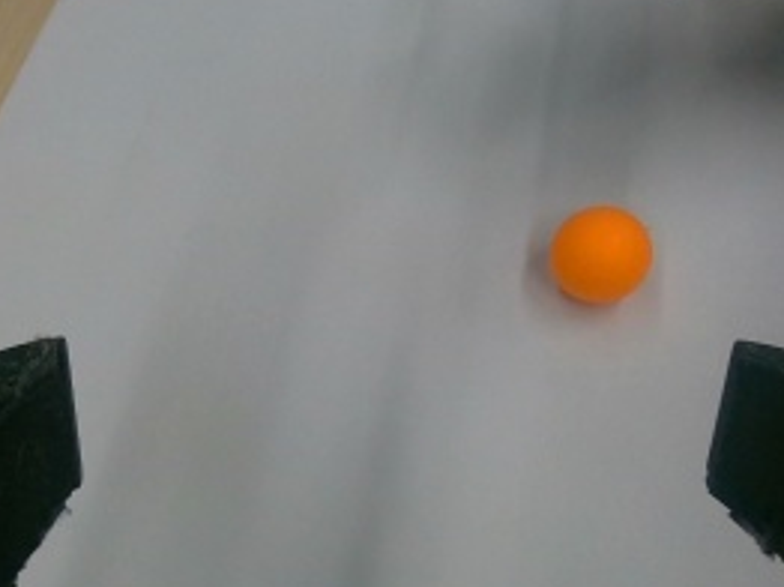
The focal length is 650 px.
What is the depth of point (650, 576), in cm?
23.7
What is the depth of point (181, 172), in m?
0.36
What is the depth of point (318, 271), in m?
0.32
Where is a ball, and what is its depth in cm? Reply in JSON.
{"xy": [599, 256], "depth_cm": 25.8}
